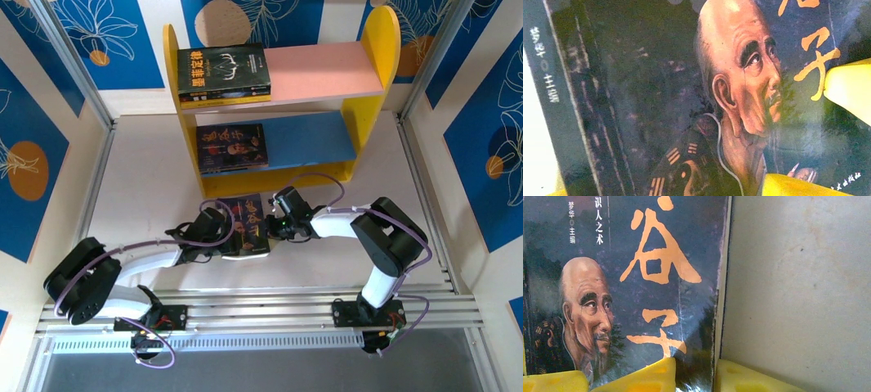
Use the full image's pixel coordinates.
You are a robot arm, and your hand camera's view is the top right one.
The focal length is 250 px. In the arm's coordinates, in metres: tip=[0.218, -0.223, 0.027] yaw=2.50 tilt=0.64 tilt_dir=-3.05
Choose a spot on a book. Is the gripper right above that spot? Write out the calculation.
Book: pixel (676, 100)
Spot straight below the gripper: (692, 186)
Error right in the image: about -0.012 m
Error up in the image: about 0.033 m
Image right, in the arm's axes = (cos(yaw), sin(yaw)) = (cos(2.50), sin(2.50)) = (-0.801, 0.598)
Image up, in the arm's axes = (-sin(yaw), cos(yaw)) = (-0.598, -0.801)
Move = error right * image right + error up * image up = -0.012 * (-0.801, 0.598) + 0.033 * (-0.598, -0.801) = (-0.010, -0.034) m
Target = tip + move = (0.218, -0.223) + (-0.010, -0.034) = (0.208, -0.257) m
Distance to move = sqrt((-0.010)^2 + (-0.034)^2) = 0.035 m
Lined up (within 0.02 m)? 0.035 >= 0.02, so no
